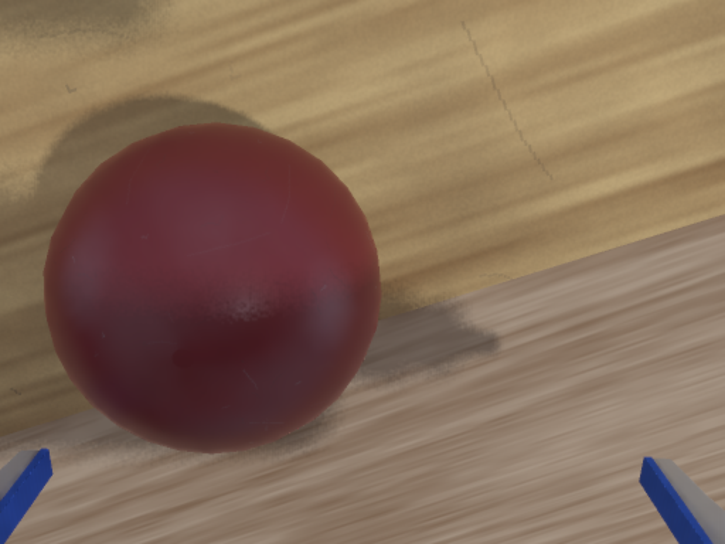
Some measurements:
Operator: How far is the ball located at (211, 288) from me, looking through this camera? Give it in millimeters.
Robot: Its depth is about 86 mm.
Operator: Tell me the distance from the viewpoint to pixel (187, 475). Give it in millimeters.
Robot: It's about 162 mm away.
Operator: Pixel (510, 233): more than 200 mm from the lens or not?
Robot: no
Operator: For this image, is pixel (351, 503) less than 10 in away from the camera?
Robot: yes
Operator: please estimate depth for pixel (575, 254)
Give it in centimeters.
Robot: Approximately 14.4 cm.
